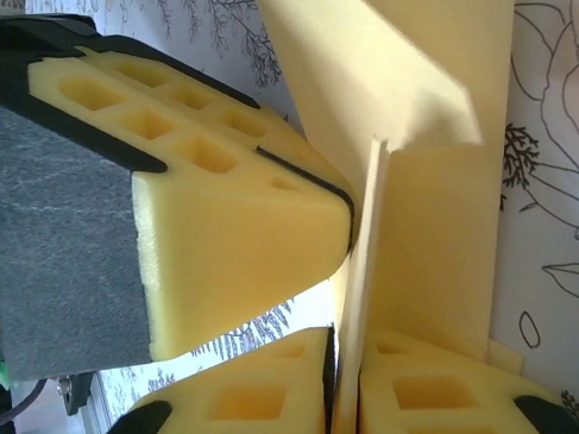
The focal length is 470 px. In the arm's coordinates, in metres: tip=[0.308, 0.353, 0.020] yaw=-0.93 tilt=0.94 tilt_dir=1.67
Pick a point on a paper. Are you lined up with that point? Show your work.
Paper: at (428, 27)
Where the gripper would land if it went straight down: (373, 335)
Gap right in the image ≈ 0.021 m
Gap up in the image ≈ 0.059 m
Image right, in the arm's axes = (cos(yaw), sin(yaw)) = (cos(-0.93), sin(-0.93)) = (0.598, -0.802)
Image up, in the arm's axes = (-sin(yaw), cos(yaw)) = (0.802, 0.598)
Move = gap right * image right + gap up * image up = 0.021 * (0.598, -0.802) + 0.059 * (0.802, 0.598) = (0.060, 0.018) m
New position = tip + move = (0.308, 0.353) + (0.060, 0.018) = (0.368, 0.371) m
Distance to move = sqrt(0.060^2 + 0.018^2) = 0.063 m
Lined up (within 0.02 m)? 0.063 >= 0.02, so no
